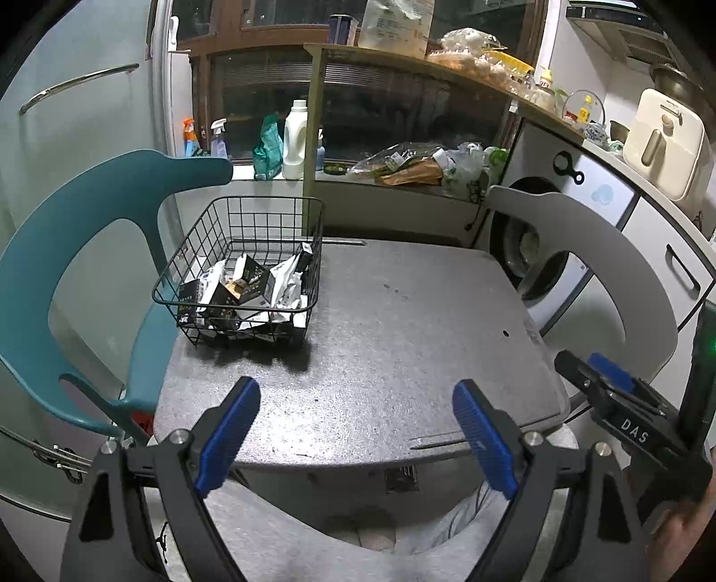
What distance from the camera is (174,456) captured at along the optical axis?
0.061 metres

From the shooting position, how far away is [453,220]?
112.4 cm

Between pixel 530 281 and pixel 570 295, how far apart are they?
0.616ft

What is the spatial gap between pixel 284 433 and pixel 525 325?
19.09 inches

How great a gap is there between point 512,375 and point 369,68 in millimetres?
1152

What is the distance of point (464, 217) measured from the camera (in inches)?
43.84

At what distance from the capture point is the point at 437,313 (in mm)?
473

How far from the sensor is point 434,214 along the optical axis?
3.620 ft

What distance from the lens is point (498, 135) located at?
39.05 inches

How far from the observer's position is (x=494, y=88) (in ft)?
1.401

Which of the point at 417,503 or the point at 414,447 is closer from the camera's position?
the point at 414,447

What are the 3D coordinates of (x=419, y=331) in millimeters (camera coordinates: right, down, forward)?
(108, 43, 442)

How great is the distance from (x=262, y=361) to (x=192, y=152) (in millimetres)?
1025

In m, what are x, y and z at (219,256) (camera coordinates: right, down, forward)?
(-0.268, -0.096, 0.492)

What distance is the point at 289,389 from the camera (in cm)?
34.3

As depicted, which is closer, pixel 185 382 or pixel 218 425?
pixel 218 425

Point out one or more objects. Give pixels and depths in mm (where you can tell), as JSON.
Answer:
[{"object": "grey speckled table", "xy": [381, 323], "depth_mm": 442}, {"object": "pale grey chair", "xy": [595, 251]}, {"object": "black wire basket", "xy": [244, 269]}, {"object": "washing machine", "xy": [514, 250], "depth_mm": 958}, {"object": "teal chair", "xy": [36, 268]}]

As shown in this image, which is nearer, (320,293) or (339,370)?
(339,370)
